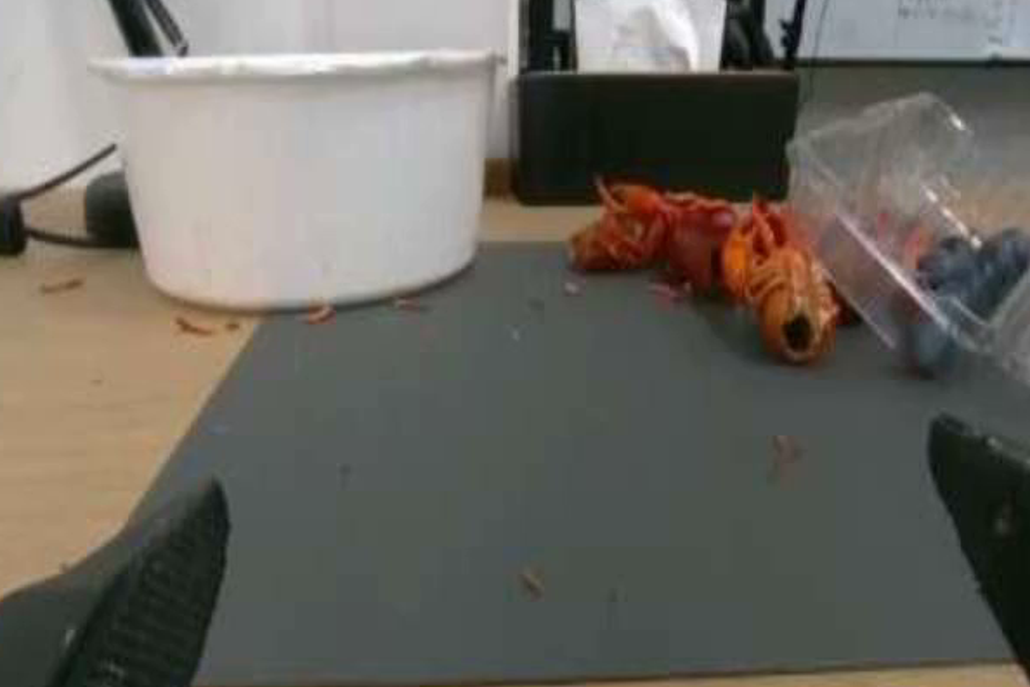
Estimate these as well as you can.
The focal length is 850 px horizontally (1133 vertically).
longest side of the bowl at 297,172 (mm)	181
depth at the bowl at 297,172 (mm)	391
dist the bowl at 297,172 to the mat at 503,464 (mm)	178
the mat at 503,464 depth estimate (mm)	273
